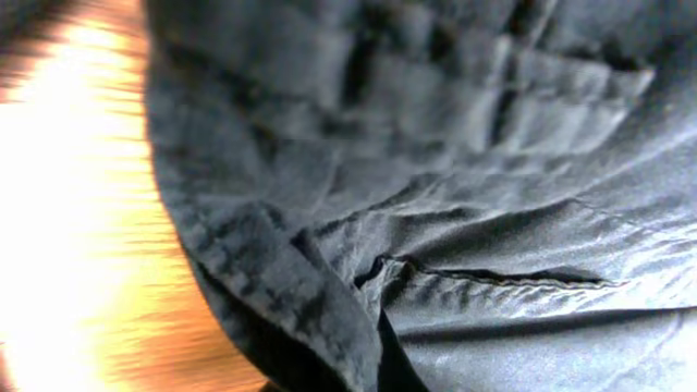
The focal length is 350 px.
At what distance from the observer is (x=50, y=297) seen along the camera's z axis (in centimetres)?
6.8

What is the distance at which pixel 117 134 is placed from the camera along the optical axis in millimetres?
70

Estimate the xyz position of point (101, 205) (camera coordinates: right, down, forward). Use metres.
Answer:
(-0.049, 0.002, 0.069)

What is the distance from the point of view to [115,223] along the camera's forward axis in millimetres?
71

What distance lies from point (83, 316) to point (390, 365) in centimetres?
6.3

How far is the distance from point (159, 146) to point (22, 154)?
22 mm

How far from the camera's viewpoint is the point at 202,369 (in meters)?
0.09

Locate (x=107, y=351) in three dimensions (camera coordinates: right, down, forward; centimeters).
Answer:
(-5.3, 3.4, 7.7)

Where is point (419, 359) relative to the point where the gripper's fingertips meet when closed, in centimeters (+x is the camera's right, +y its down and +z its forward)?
(3.1, 3.7, 5.7)

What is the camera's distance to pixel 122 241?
7.3cm

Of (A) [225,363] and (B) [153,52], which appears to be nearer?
(B) [153,52]

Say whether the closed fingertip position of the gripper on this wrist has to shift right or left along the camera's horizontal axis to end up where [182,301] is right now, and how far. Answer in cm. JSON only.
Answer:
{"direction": "left", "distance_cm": 3.9}

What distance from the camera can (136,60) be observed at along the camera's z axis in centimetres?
6.7

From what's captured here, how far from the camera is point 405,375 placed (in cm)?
6.0

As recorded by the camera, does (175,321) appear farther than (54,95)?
Yes

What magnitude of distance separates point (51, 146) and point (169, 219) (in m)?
0.03

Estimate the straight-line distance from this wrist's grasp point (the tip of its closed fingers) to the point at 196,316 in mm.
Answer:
38

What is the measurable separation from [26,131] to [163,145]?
0.02 meters

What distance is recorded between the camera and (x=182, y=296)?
0.08 m

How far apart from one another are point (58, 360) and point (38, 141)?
4.5cm

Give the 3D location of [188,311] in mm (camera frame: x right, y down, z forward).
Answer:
(-39, 28, 86)

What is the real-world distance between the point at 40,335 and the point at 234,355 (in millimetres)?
42

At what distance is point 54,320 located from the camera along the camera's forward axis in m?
0.07

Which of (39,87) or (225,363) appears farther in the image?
(225,363)

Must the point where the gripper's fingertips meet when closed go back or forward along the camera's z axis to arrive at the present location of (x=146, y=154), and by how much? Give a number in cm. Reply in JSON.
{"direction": "back", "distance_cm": 2.2}
